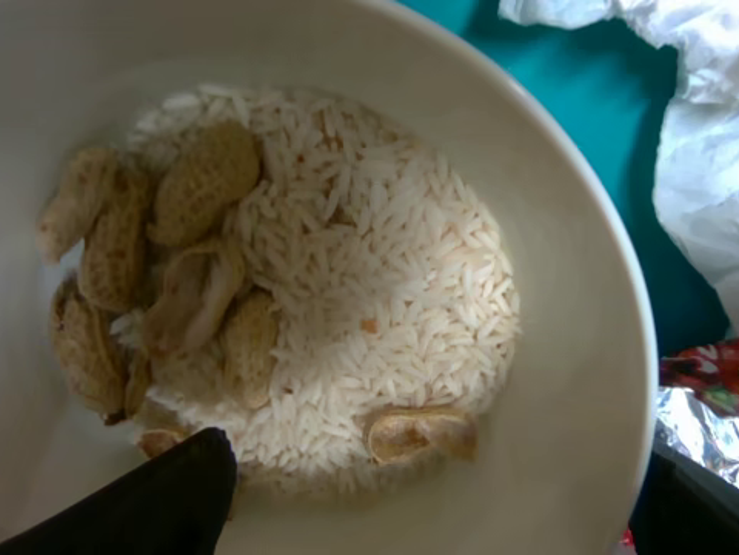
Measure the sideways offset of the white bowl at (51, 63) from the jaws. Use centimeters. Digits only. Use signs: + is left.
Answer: +5.1
